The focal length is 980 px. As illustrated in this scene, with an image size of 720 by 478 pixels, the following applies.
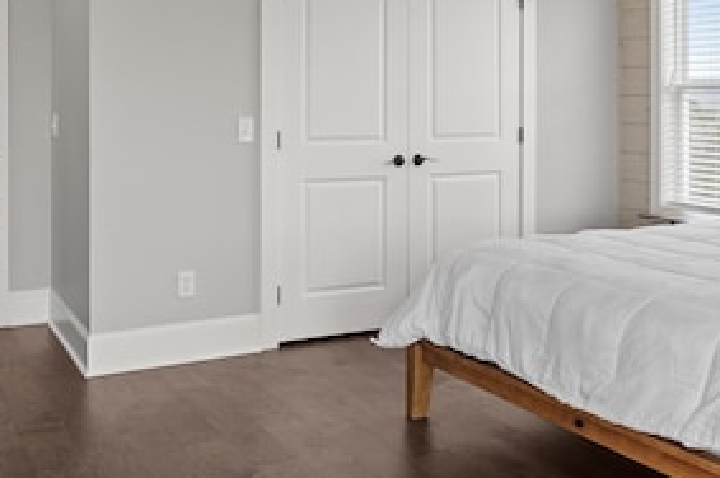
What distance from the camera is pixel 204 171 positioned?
4648mm

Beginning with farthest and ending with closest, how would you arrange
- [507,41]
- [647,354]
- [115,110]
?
[507,41] > [115,110] > [647,354]

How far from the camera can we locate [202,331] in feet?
15.5

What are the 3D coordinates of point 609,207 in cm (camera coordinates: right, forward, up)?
(151, 585, 19)

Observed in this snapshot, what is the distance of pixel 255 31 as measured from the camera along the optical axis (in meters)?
4.67

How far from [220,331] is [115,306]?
518 millimetres

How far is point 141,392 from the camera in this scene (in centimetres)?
424

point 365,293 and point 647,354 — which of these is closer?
point 647,354

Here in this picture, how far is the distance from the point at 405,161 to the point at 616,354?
8.32 ft

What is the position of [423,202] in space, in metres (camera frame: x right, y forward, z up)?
(0.34, 5.23, 0.20)

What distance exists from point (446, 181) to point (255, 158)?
1119 mm

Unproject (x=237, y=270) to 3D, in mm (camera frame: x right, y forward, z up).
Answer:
(-583, 4785, -143)

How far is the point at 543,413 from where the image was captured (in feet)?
10.3

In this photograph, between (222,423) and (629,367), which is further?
(222,423)

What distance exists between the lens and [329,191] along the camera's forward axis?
4967 mm

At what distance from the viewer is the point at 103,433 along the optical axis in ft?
12.3

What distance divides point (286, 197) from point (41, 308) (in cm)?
162

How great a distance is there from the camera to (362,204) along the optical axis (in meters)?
5.06

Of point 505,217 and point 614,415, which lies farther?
point 505,217

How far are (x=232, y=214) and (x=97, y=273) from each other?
2.21 feet

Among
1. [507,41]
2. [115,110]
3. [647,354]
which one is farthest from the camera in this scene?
[507,41]

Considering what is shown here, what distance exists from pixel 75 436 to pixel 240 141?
1.60 metres

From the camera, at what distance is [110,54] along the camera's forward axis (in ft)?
14.4
